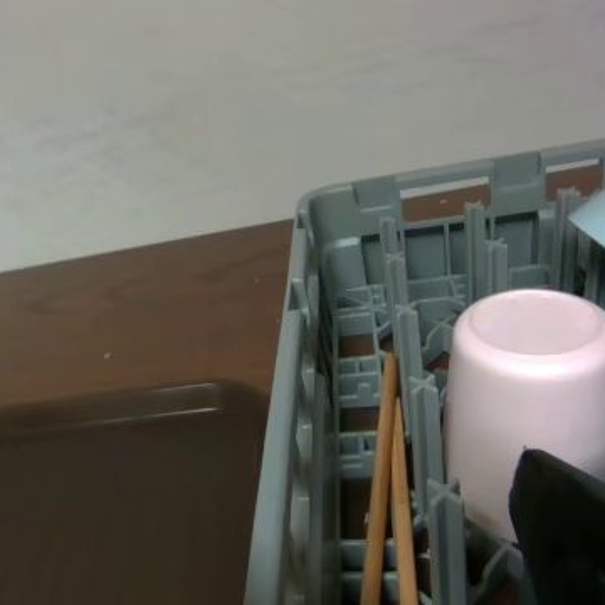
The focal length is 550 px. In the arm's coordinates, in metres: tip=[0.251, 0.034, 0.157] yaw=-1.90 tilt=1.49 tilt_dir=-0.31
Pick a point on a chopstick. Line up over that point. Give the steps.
Chopstick: at (382, 461)
Where the gripper would land: below the image
Gap right in the image ≈ 0.039 m
Gap up in the image ≈ 0.133 m
Image right, in the arm's axes = (cos(yaw), sin(yaw)) = (cos(-1.90), sin(-1.90)) = (-0.323, -0.946)
Image up, in the arm's axes = (-sin(yaw), cos(yaw)) = (0.946, -0.323)
Move = gap right · image right + gap up · image up = 0.039 · (-0.323, -0.946) + 0.133 · (0.946, -0.323) = (0.113, -0.080) m
New position = tip + move = (0.251, 0.034) + (0.113, -0.080) = (0.364, -0.046) m
Distance to move = √(0.113² + (-0.080)²) = 0.138 m
Already lined up (within 0.02 m)? 0.138 ≥ 0.02, so no
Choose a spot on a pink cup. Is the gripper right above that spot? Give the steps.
Pink cup: at (535, 377)
Where the gripper would land: below the image
Gap right in the image ≈ 0.091 m
Gap up in the image ≈ 0.086 m
Image right, in the arm's axes = (cos(yaw), sin(yaw)) = (cos(-1.90), sin(-1.90)) = (-0.323, -0.946)
Image up, in the arm's axes = (-sin(yaw), cos(yaw)) = (0.946, -0.323)
Move = gap right · image right + gap up · image up = 0.091 · (-0.323, -0.946) + 0.086 · (0.946, -0.323) = (0.052, -0.114) m
New position = tip + move = (0.251, 0.034) + (0.052, -0.114) = (0.303, -0.080) m
Distance to move = √(0.052² + (-0.114)²) = 0.125 m
Lined up (within 0.02 m)? 0.125 ≥ 0.02, so no
